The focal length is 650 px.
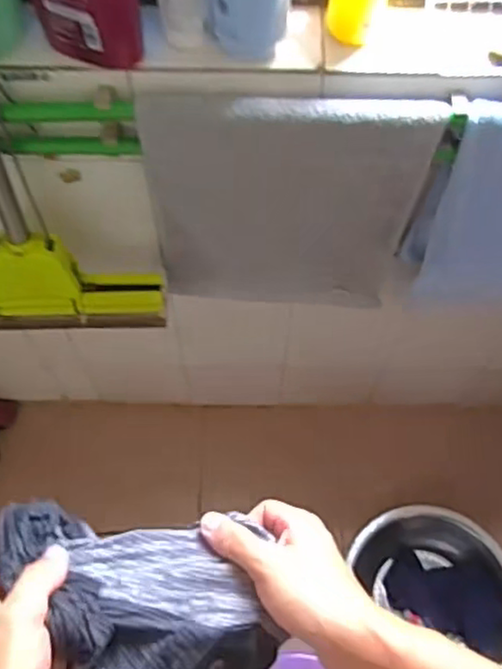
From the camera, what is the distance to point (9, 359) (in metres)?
1.23

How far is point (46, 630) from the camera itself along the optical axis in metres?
0.38

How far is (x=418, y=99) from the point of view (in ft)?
2.18

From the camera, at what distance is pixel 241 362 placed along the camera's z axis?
127.8cm

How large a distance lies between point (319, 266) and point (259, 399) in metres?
0.54

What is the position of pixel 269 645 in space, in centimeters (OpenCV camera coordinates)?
(1.2, 20.6, 44.2)

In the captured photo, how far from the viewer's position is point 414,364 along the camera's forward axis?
1462 millimetres

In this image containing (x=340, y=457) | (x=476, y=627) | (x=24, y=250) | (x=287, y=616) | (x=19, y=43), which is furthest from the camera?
(x=340, y=457)

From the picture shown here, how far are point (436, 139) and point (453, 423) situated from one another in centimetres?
93.8

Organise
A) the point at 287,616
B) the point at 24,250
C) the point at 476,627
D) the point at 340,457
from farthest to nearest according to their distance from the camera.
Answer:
the point at 340,457
the point at 476,627
the point at 24,250
the point at 287,616

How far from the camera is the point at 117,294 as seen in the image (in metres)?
0.86

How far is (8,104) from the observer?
0.66 meters

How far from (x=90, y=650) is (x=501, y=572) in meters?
1.09

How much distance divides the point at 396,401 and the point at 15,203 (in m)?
1.02

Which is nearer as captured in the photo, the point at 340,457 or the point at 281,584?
the point at 281,584

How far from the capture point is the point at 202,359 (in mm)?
1278

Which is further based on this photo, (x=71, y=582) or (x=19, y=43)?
(x=19, y=43)

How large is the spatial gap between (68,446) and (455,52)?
117.5 centimetres

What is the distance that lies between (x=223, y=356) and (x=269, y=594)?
86.8 centimetres

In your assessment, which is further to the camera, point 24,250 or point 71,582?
point 24,250

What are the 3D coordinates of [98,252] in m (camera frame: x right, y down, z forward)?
(-0.255, -0.137, 1.084)

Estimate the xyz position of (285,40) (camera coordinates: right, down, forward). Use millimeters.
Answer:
(35, -295, 642)

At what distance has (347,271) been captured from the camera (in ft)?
3.06
